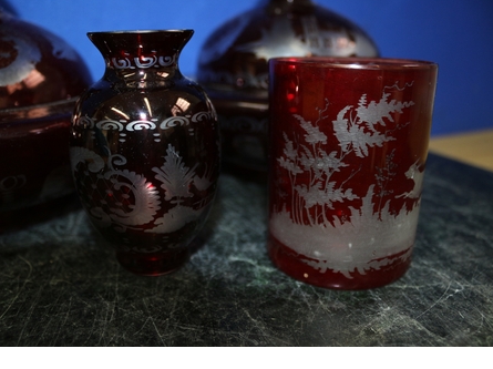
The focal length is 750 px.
How far does the camera sit from the ruby red glass vase? Reply in plain English. Roughly 349 mm.
Report the point-to-point distance between the ruby red glass vase at (145, 150) and the red glass tumbler at (346, 166). Reply in plain English. 96 mm or so.
If I drew a straight line from the vase foot at (151, 263) to the tumbler rim at (356, 63), how long would it be? Reply in plain English. I'd say 147 mm.
Depth to the vase foot, please. Reply in plain English. Its depth is about 392 mm.
Report the depth value at the tumbler rim at (356, 63). Reply in plain English. The camera is 374 mm from the tumbler rim at (356, 63).
Is the gap between the camera and the red glass tumbler smaller than 800 mm? yep
